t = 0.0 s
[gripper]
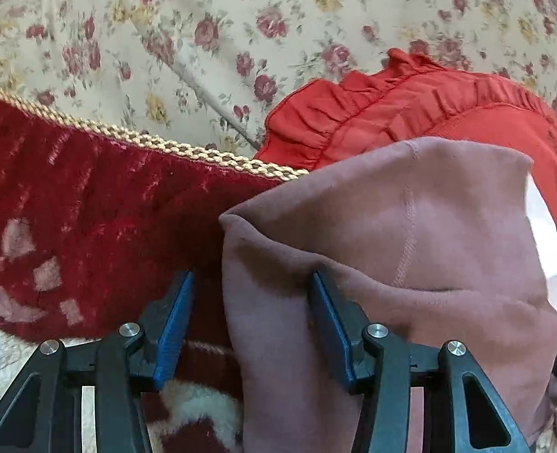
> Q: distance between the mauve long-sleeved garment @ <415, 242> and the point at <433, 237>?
9 mm
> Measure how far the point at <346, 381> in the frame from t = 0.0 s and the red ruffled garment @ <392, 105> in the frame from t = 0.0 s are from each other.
146 mm
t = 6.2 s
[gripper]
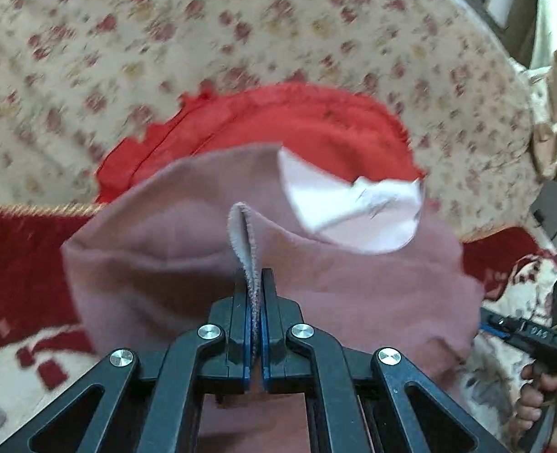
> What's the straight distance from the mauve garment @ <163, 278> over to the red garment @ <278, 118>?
158 mm
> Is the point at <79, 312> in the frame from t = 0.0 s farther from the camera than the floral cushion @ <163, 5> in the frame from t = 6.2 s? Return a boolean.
false
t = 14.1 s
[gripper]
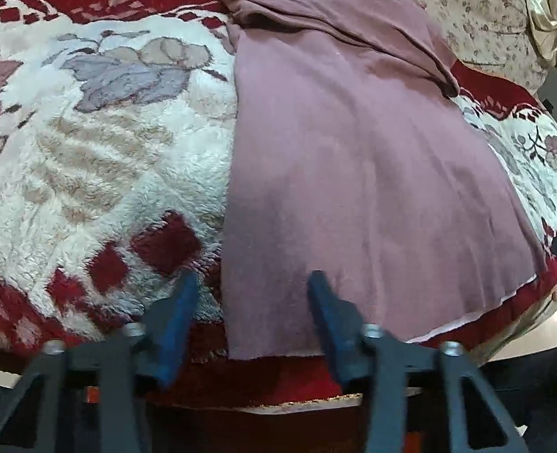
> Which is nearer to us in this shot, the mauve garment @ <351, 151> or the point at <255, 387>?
the point at <255, 387>
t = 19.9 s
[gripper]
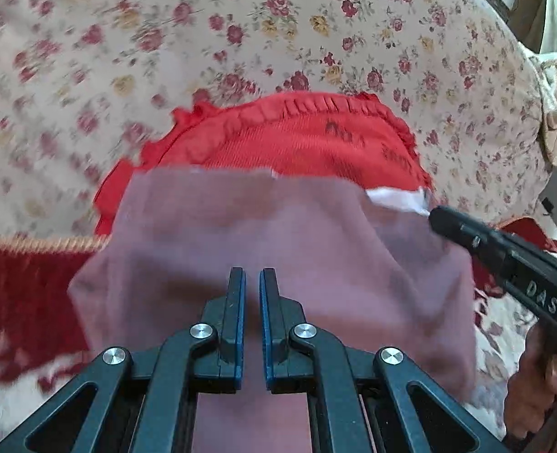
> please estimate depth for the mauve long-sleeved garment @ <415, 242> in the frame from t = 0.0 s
113 mm
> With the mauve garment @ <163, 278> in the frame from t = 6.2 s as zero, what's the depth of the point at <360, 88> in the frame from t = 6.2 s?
188 mm
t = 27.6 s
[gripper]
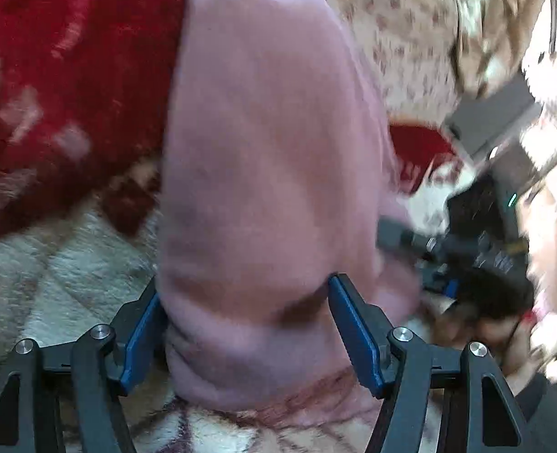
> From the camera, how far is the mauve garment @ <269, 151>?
94 mm
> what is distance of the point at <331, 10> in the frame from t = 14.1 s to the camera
263 mm
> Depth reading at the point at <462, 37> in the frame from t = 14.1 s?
467 mm
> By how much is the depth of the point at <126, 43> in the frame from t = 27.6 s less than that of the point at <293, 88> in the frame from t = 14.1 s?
116 mm
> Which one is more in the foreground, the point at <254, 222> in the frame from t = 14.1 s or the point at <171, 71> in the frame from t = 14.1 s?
the point at <254, 222> in the frame from t = 14.1 s
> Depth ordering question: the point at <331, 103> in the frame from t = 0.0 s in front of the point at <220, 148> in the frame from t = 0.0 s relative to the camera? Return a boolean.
true
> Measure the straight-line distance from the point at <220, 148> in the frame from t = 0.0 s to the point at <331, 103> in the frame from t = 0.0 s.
101 mm
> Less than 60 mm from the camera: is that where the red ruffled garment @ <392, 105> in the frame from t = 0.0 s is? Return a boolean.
false
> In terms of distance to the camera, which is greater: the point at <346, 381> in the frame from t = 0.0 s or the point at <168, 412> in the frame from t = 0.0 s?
the point at <168, 412> in the frame from t = 0.0 s
